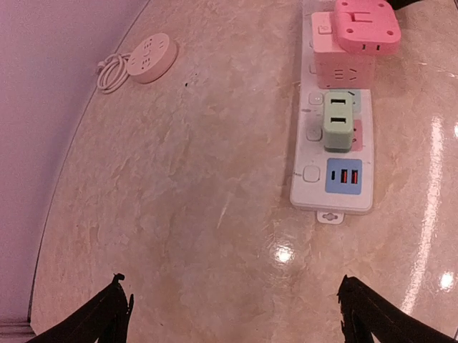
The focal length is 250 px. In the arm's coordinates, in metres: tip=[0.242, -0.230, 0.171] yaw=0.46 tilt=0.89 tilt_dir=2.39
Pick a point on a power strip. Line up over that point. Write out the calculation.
Power strip: at (318, 191)
Going straight down, the gripper lands at: (297, 273)
Offset right in the image ≈ 0.030 m
Offset up in the image ≈ 0.076 m
Image right, in the arm's axes = (cos(yaw), sin(yaw)) = (cos(0.46), sin(0.46)) = (0.896, 0.444)
Image up, in the arm's axes = (-sin(yaw), cos(yaw)) = (-0.444, 0.896)
Move = offset right × image right + offset up × image up = 0.030 × (0.896, 0.444) + 0.076 × (-0.444, 0.896) = (-0.007, 0.081) m
Goal = tip + move = (0.242, -0.230) + (-0.007, 0.081) = (0.235, -0.149) m
Distance to move = √((-0.007)² + 0.081²) = 0.081 m
Lined up before the move (within 0.02 m)? 0.081 ≥ 0.02, so no
